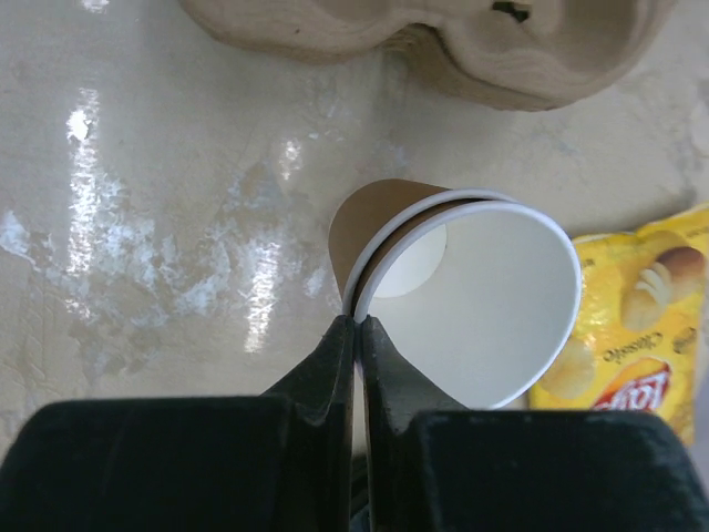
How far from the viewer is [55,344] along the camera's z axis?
0.842 ft

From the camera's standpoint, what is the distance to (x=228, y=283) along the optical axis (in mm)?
272

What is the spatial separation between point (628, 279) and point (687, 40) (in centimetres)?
17.3

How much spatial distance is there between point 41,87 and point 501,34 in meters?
0.227

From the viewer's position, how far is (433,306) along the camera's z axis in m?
0.219

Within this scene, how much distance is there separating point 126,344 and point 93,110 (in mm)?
136

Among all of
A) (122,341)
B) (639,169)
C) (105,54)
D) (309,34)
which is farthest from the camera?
(639,169)

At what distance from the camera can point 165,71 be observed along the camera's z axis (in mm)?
230

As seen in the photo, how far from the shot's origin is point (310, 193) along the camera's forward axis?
0.269m

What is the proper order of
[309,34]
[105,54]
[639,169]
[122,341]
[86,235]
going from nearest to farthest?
[309,34], [105,54], [86,235], [122,341], [639,169]

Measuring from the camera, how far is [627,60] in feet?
0.641

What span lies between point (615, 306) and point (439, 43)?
245 mm

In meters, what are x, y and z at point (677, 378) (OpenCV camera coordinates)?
(0.270, 0.091, 0.371)

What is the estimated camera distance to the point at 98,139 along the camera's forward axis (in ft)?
0.759

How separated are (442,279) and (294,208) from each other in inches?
4.06

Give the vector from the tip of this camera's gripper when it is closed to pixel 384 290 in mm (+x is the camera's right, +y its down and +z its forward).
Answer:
(13, -8, 85)

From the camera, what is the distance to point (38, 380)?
10.25 inches

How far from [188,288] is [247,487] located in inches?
10.08

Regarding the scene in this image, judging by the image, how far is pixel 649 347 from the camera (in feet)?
1.133

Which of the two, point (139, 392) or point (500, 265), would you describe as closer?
point (500, 265)

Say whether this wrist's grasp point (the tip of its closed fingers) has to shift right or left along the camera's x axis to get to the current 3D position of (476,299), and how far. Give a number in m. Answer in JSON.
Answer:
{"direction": "right", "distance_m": 0.054}

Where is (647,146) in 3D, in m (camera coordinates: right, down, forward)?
(0.212, -0.094, 0.321)

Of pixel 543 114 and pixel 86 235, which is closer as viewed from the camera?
pixel 86 235

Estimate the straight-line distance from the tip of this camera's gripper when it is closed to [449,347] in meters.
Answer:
0.063

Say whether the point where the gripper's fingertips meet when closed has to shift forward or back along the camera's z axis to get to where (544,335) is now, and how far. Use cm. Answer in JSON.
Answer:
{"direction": "forward", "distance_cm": 2.1}

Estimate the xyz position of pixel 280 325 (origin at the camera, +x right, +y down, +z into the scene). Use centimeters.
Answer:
(-5.5, 3.5, 28.9)

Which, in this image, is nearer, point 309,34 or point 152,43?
point 309,34
